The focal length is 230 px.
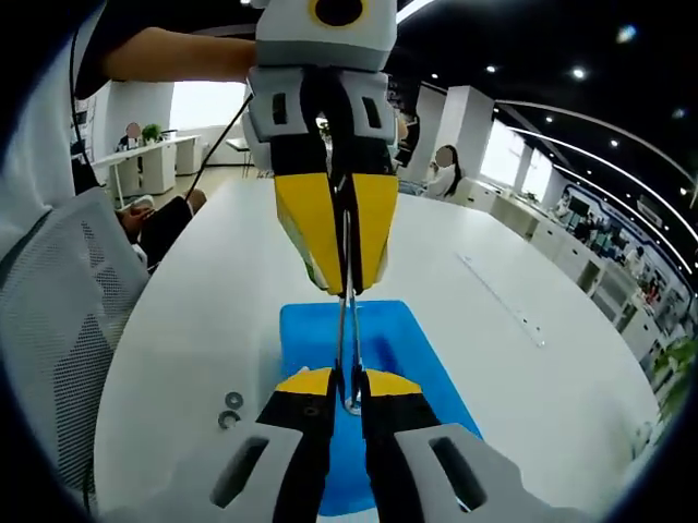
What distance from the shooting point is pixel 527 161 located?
4.103 meters

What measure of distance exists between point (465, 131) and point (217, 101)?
14.944 ft

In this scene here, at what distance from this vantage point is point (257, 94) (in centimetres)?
8.5

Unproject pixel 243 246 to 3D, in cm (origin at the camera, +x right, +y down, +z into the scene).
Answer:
(-17.3, -3.3, 34.4)

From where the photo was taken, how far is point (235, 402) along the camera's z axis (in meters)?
0.150

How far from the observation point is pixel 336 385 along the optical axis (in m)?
0.096

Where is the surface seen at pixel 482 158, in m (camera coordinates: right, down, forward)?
(2.583, -2.131, 3.624)

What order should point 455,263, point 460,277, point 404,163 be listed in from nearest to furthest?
1. point 460,277
2. point 455,263
3. point 404,163

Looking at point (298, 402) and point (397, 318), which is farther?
point (397, 318)

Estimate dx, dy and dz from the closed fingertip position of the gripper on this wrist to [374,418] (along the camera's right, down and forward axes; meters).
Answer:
(0.004, -0.010, -0.059)

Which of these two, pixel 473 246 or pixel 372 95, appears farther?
pixel 473 246

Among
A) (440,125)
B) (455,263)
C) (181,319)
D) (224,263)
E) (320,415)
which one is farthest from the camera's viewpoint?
(440,125)

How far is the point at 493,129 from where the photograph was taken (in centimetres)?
357.9

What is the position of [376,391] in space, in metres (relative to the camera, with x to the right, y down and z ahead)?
(0.011, 0.052, 0.085)

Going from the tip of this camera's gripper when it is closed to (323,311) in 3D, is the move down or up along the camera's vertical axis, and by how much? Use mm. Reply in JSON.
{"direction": "up", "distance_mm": 23}

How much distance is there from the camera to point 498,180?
4.241 metres

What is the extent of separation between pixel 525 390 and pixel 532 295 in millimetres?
296

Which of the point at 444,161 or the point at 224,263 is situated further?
the point at 444,161

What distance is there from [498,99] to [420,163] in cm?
225.7

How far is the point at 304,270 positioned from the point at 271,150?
249 mm

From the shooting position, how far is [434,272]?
1.290 ft

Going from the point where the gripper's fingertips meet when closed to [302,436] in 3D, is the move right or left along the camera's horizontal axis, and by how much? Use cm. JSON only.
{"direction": "left", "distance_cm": 1.8}

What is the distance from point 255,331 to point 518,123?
605.7 cm

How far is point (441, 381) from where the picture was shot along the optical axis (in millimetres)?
155

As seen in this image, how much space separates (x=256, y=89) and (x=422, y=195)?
215.4 centimetres

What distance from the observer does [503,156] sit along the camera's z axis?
394.7cm

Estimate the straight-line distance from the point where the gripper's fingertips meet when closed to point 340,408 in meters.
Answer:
0.072
